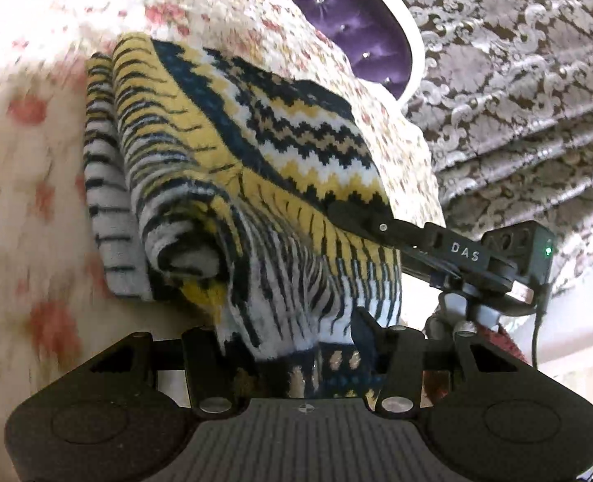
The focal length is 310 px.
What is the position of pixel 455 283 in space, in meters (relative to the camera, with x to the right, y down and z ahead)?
(0.111, 0.029, 0.196)

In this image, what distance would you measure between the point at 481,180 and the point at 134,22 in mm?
947

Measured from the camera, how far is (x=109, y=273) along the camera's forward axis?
113mm

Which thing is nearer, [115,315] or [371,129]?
[115,315]

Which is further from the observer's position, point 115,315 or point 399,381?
point 115,315

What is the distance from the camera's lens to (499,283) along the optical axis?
0.169 metres

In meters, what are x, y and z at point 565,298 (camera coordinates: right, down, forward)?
(0.908, 0.194, 0.734)

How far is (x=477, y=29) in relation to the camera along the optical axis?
53.5 centimetres

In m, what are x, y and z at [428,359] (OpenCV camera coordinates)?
(0.039, 0.035, 0.081)

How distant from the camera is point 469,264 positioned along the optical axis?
0.168m

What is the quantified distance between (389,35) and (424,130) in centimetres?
37.2

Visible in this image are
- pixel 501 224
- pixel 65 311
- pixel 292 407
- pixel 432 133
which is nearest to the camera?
pixel 292 407

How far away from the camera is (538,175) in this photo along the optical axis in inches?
28.14

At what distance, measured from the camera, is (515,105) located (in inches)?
25.92

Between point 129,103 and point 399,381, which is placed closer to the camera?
point 399,381

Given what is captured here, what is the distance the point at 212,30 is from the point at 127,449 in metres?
0.308

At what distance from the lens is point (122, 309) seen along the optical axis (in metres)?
0.115

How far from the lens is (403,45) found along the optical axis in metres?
0.592

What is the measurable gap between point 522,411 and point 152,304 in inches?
5.55

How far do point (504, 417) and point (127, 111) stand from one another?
0.166 m

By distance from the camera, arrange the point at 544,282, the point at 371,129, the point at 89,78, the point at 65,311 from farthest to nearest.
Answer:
the point at 371,129 > the point at 544,282 > the point at 89,78 > the point at 65,311

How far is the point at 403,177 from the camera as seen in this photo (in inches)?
22.35

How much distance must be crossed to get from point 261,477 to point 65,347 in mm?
97
